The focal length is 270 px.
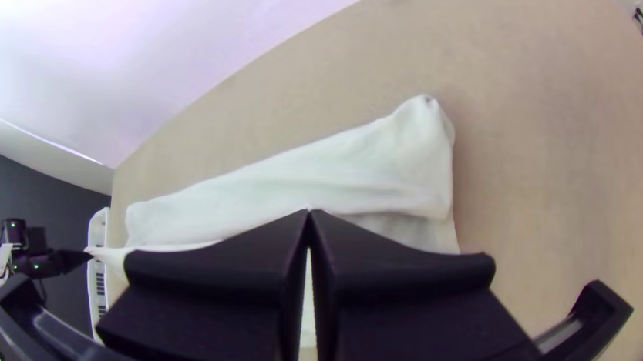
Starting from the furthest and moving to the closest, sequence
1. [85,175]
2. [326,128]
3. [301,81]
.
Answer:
[85,175] > [301,81] > [326,128]

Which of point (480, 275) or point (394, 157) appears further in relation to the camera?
point (394, 157)

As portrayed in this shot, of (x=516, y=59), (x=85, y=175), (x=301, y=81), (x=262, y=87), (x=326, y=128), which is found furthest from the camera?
(x=85, y=175)

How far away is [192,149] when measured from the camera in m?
0.43

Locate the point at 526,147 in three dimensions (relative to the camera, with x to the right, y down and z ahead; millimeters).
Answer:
(179, -22, 179)

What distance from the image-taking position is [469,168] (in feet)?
0.67

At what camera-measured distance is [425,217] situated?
19.7cm

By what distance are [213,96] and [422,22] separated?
368mm

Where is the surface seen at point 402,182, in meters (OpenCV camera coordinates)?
(0.063, 0.003, 0.200)

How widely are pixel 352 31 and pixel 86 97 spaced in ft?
2.40

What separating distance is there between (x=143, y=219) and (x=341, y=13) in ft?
1.80

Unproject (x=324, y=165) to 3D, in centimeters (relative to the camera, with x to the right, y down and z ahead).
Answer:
(0.2, -1.3, 23.8)

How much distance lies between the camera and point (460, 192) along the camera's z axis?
0.671 feet

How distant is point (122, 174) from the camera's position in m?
0.62

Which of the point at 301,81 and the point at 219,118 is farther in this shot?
the point at 219,118

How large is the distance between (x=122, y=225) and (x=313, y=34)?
64.7cm

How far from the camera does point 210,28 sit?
1.370 ft

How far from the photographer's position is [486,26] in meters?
0.21

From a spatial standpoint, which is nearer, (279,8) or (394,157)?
(394,157)

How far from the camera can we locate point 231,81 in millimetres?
414

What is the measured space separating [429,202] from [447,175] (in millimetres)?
25

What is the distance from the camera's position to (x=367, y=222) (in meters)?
0.22

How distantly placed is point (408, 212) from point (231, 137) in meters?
0.28
